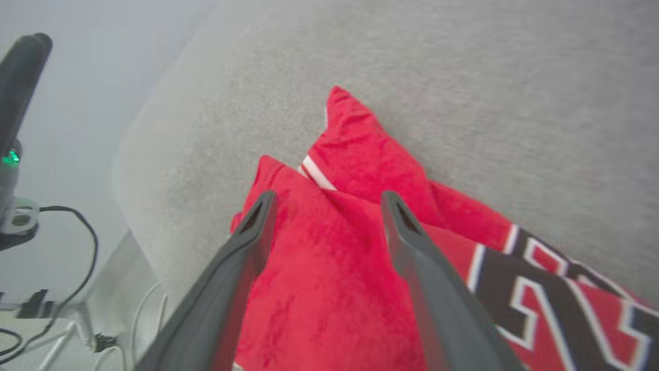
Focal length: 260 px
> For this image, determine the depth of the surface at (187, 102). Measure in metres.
0.361 m
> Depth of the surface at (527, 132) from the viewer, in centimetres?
15.3 cm
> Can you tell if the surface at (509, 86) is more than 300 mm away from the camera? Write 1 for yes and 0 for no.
0
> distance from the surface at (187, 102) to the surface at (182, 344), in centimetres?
38.2 cm
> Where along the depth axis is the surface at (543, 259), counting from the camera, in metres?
0.125 m
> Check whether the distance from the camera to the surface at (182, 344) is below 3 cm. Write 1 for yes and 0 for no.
0
